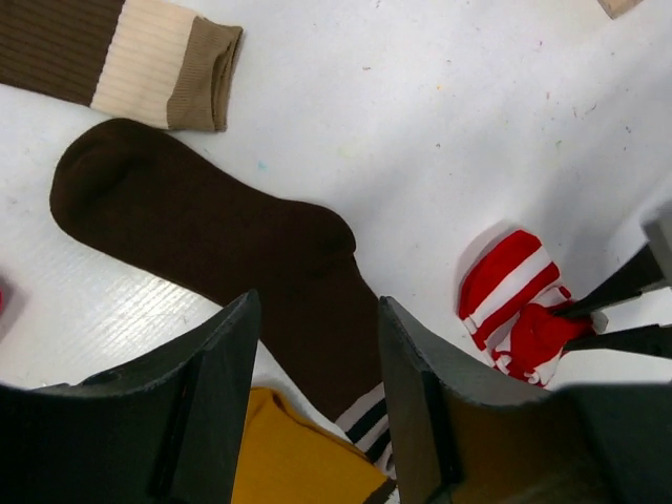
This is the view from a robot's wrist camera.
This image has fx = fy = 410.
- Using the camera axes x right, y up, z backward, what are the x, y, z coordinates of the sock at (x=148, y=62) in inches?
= (-4.5, 4.6, -9.8)
